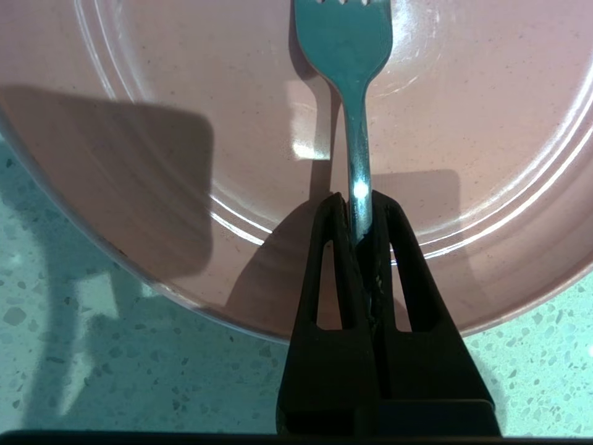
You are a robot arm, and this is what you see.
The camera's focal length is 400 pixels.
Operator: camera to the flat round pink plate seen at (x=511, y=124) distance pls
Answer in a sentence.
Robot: The flat round pink plate seen at (x=511, y=124) sits 0.128 m from the camera.
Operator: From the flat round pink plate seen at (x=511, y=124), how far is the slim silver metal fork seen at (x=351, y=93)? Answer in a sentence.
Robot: Measured point to point, the flat round pink plate seen at (x=511, y=124) and the slim silver metal fork seen at (x=351, y=93) are 0.058 m apart.
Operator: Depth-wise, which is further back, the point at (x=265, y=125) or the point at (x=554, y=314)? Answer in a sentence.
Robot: Between the point at (x=265, y=125) and the point at (x=554, y=314), the one lying at greater depth is the point at (x=554, y=314).
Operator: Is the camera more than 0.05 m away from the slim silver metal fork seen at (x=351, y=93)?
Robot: yes
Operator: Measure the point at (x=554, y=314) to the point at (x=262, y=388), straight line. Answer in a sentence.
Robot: distance from the point at (x=554, y=314) to the point at (x=262, y=388) is roughly 0.109 m
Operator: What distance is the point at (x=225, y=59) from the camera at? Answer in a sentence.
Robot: The distance from the camera to the point at (x=225, y=59) is 0.113 m.
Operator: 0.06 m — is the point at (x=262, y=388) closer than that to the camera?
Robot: no
